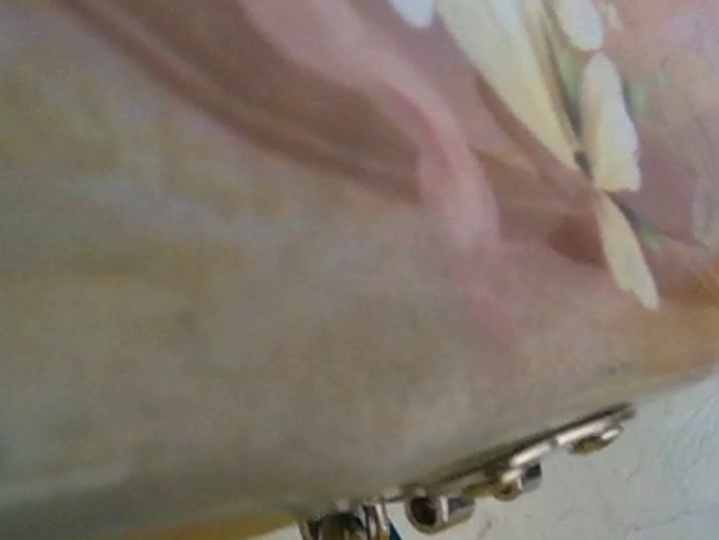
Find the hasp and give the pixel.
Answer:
[516,469]

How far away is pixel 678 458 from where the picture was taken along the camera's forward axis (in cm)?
28.4

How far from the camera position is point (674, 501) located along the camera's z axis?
10.56 inches

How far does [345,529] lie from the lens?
0.070m

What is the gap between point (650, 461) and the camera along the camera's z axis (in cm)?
26.1

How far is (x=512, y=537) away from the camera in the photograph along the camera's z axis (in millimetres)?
182

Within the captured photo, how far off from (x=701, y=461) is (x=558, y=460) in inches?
5.03

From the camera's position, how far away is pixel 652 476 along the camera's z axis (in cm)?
25.9

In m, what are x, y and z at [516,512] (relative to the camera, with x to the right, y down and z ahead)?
(0.041, 0.063, 0.186)

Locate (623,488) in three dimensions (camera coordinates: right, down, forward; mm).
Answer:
(88, 72, 238)

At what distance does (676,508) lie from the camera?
0.268 meters

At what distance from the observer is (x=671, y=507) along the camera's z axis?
0.265m
